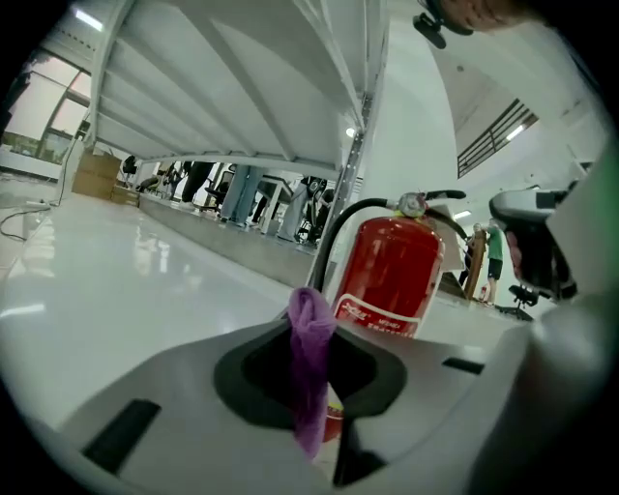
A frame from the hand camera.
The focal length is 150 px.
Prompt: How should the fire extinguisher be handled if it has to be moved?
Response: Keep it upright and lift it by the carry handle without squeezing the lever or pulling on the hose.

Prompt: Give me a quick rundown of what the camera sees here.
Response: Fisheye view of a bright indoor space with a glossy pale floor, with a red fire extinguisher standing just past the gripper and a purple cloth between the jaws. A big white ribbed panel slants overhead on the left, with cardboard boxes and chairs further back. Someone in a green top is in the background on the right.

Prompt: quick q: the spot at pixel (286,132) farther from cam than the spot at pixel (225,147)?
Response: No

Prompt: What's the range from the camera to the upright fire extinguisher at (392,275), in centimetres? Just the number.
Response: 14.0

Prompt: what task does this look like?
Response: Probably wiping the fire extinguisher with a cloth

Prompt: Work out how far the cloth at (311,363) is from the camera's viewpoint. Use centimetres. Just the number.
Response: 8.3

Prompt: Please tell me the depth of the spot at pixel (245,297) as seen from the camera. Use centimetres. Just the number.
Response: 29.9

